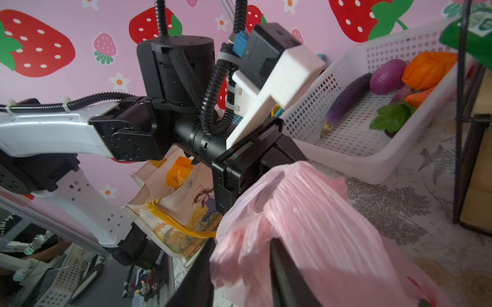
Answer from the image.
Operator: The pink plastic bag @ [356, 270] would end up on which side, right or left, if the picture were turned through 360°?
Robot: right
Operator: Would turning the camera left swing it away from or toward the carrot?
Robot: away from
Operator: To spot the pink plastic bag @ [356, 270] near the end of an edge-to-edge sweep of the photo, should the sweep begin at the right or left edge?
Robot: left
Operator: If you push the carrot sideways from its right side, as seen from the camera, does it move toward the gripper or away from the gripper?
Robot: toward the gripper
